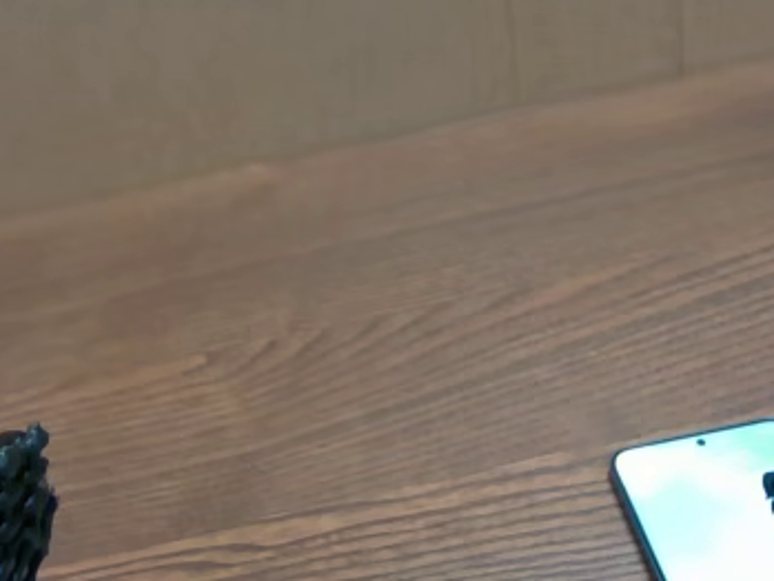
[INFO] fingers to the phone forward along the gripper's axis: 0.104 m
[INFO] vertical aim offset for the phone, gripper frame: down: 0.142 m
[INFO] the phone L/R of the jaws: right
